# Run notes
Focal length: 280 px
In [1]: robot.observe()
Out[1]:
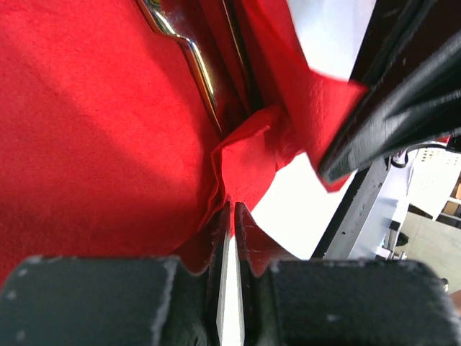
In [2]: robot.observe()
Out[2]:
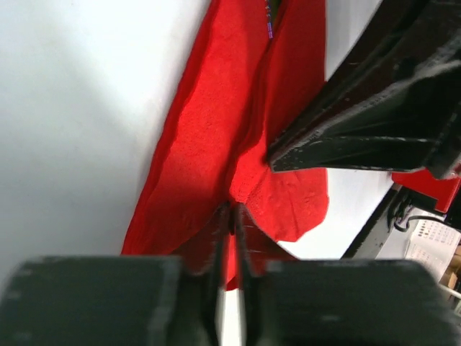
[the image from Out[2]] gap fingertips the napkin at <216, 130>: 2 in
